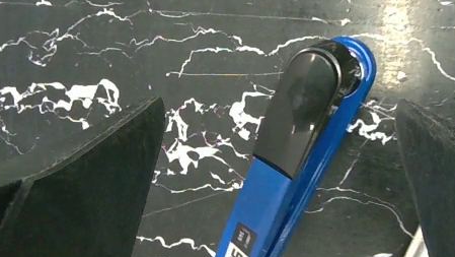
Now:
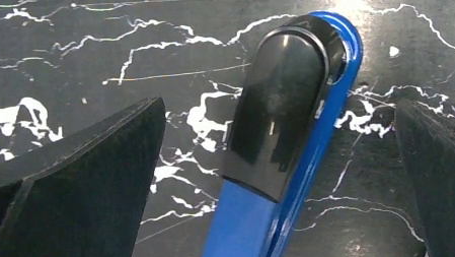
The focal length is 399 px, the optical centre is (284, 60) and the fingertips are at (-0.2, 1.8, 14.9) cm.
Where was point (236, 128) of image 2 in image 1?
[267, 121]
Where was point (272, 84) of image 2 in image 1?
[298, 89]
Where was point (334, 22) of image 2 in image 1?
[354, 47]
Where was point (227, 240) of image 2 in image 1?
[250, 204]
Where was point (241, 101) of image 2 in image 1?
[273, 100]
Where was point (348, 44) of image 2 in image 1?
[363, 65]
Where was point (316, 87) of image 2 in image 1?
[330, 95]
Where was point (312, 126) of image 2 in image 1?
[325, 124]
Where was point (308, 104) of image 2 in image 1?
[323, 106]
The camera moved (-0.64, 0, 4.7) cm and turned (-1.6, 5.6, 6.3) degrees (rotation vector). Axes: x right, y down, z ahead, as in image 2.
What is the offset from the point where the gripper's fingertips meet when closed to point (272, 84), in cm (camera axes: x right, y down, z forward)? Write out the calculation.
Match in image 1: (298, 89)
Lens distortion: small, but the shift is too small to rely on once the turn is undone
Depth ~ 13.4 cm
Right of the camera = (x - centre x) * depth / focal length = (272 - 284) * 13.4 / 399 = -0.4 cm
Down from the camera = (y - centre y) * depth / focal length = (84 - 60) * 13.4 / 399 = 0.8 cm
Offset = (right, down, depth) - fingertips = (-0.4, 0.8, 13.4) - (-0.2, 1.8, 14.9) = (-0.2, -1.0, -1.5) cm
Between the fingers? no
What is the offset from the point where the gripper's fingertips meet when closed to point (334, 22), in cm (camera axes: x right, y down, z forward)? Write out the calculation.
Match in image 1: (354, 47)
Lens distortion: small
With the camera's turn undone = (354, 47) rotated by (1.6, -5.6, -6.3) degrees = (312, 31)
Parallax in x = 312 - 334 = -22 px
Pixels from centre = 312 - 284 = 28 px
Depth = (focal length * move right - pixels from centre * move ahead) / parallax = (399 * (-0.64) - 28 * 4.7) / (-22) = (-255.36 - 131.6) / (-22) = -386.96 / (-22) = 17.6 cm
Right of the camera = (x - centre x) * depth / focal length = (334 - 284) * 17.6 / 399 = 2.2 cm
Down from the camera = (y - centre y) * depth / focal length = (22 - 60) * 17.6 / 399 = -1.7 cm
Offset = (right, down, depth) - fingertips = (2.2, -1.7, 17.6) - (-0.2, 1.8, 14.9) = (2.4, -3.5, 2.7) cm
Between the fingers? no
